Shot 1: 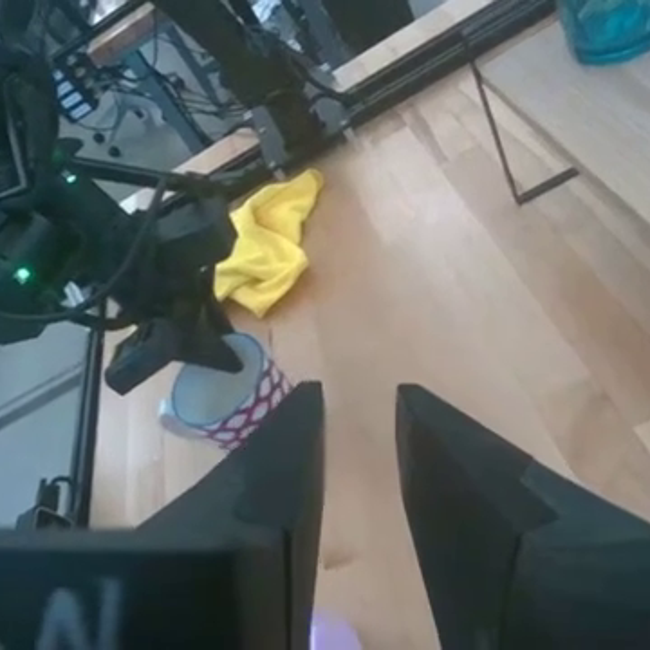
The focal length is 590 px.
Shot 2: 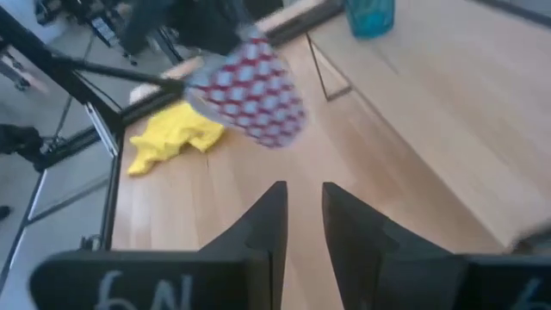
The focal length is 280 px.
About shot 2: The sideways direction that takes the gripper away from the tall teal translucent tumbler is left.
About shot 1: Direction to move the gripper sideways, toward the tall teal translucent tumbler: right.
